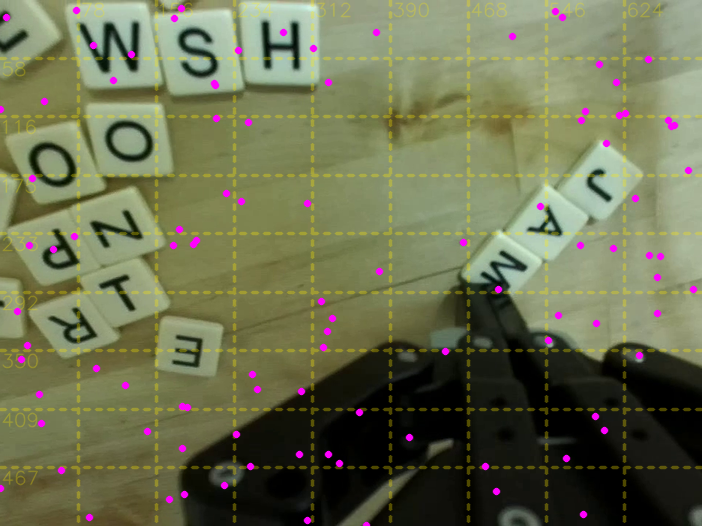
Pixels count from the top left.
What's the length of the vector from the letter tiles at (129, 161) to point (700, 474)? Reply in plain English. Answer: approx 140 millimetres
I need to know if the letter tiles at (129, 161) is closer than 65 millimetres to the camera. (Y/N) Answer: N
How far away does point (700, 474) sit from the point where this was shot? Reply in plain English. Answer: 73 millimetres.
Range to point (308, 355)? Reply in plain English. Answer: Around 179 millimetres.
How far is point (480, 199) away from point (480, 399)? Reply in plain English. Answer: Approximately 77 millimetres.
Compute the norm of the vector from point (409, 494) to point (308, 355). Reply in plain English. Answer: They're about 98 millimetres apart.
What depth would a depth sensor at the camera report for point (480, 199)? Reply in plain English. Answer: Somewhere near 158 millimetres.
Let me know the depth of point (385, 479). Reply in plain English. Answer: 115 millimetres or so.
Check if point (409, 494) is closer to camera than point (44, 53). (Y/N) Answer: Y
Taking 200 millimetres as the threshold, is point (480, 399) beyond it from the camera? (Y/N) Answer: N
